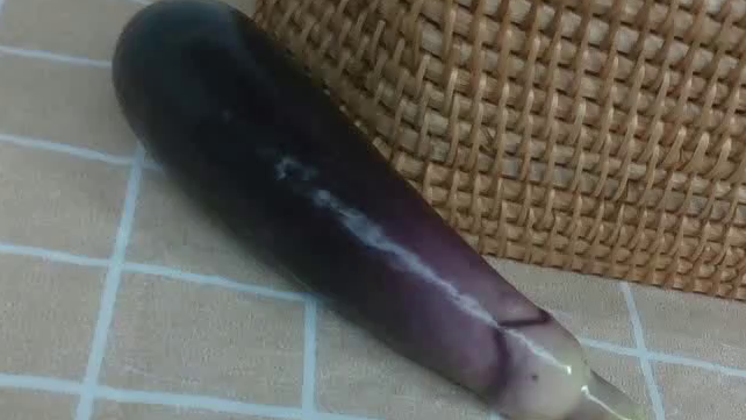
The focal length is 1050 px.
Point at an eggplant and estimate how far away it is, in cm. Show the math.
Pixel: (343, 215)
Endpoints: (312, 292), (414, 189)
Size in pixels = √((414 - 312)² + (292 - 189)²) = 145 px
Physical size ≈ 3.7 cm
Depth = focal length × physical size / size in pixels = 1050 × 3.7 / 145 = 26.8 cm
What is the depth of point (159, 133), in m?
0.269
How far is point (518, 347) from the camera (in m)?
0.258
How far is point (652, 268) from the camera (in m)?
0.311
